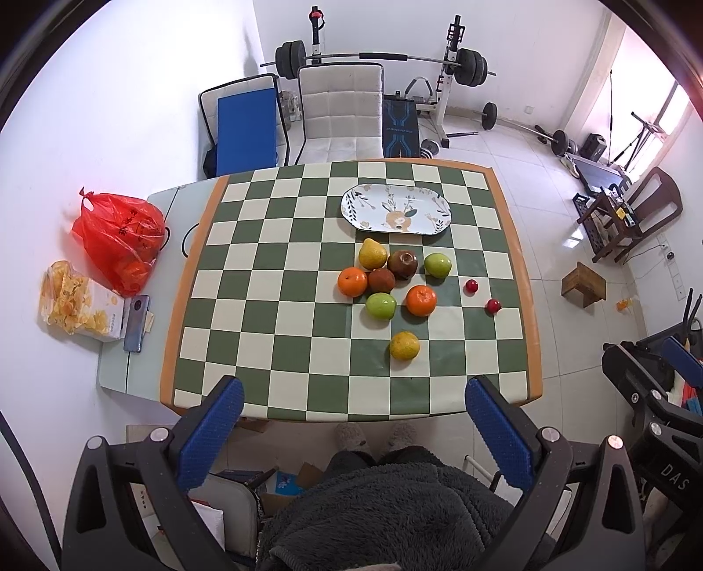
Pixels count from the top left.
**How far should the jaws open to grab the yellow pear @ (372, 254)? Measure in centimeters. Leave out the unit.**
6.0

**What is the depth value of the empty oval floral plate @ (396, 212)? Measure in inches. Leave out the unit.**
25.1

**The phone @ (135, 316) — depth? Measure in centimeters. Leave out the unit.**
54.1

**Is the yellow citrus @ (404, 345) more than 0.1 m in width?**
no

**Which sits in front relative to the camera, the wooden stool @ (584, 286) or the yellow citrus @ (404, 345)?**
yellow citrus

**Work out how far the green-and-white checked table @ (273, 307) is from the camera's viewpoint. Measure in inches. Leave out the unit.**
21.9

